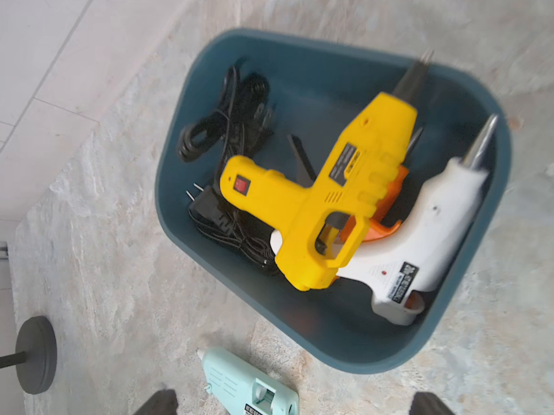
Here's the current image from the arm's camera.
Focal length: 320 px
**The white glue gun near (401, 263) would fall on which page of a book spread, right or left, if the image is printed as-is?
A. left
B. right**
B. right

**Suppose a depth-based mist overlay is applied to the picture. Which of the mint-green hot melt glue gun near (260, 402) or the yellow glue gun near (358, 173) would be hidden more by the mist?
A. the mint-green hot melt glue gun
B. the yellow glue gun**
A. the mint-green hot melt glue gun

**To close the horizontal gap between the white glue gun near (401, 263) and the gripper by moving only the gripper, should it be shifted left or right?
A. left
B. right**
B. right

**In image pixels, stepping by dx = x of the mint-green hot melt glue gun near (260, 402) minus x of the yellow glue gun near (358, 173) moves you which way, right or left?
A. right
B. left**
B. left

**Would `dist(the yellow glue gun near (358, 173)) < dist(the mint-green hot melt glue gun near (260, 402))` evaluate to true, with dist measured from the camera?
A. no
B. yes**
B. yes

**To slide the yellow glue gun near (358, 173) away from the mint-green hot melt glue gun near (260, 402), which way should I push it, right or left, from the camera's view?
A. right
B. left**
A. right

